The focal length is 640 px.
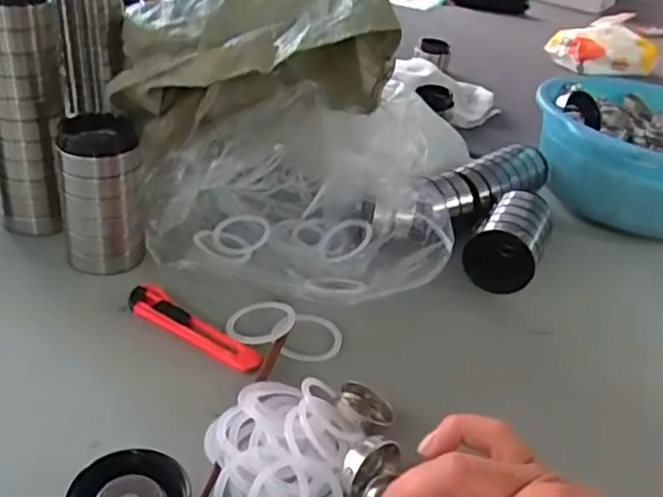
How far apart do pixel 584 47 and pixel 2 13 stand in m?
1.119

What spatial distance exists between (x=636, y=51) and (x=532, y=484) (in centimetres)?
138.9

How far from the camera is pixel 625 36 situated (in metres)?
1.372

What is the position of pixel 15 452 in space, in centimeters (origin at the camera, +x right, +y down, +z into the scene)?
(-20.7, 13.4, 41.7)

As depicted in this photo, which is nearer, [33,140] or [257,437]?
[257,437]

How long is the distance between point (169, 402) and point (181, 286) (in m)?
0.134

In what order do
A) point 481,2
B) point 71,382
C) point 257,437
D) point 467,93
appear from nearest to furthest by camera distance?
point 257,437
point 71,382
point 467,93
point 481,2

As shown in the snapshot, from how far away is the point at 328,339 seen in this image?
0.547m

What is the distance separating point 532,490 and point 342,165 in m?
0.390

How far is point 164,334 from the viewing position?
518 millimetres

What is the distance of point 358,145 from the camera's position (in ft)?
1.985

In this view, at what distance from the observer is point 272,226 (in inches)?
26.15

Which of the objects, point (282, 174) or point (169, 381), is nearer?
point (169, 381)

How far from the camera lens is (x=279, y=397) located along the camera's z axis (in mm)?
456

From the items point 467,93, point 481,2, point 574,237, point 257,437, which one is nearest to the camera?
point 257,437

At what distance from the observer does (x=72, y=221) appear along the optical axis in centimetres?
56.3

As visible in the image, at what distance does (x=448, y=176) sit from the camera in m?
0.677

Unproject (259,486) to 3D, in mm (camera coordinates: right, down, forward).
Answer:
(-45, 148, 395)

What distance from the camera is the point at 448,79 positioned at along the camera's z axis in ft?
3.350

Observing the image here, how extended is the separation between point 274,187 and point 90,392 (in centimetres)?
36.4

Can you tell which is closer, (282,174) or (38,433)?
(38,433)

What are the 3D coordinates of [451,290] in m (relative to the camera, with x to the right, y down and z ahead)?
(0.116, 0.040, 0.617)

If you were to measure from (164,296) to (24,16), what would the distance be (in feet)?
0.861
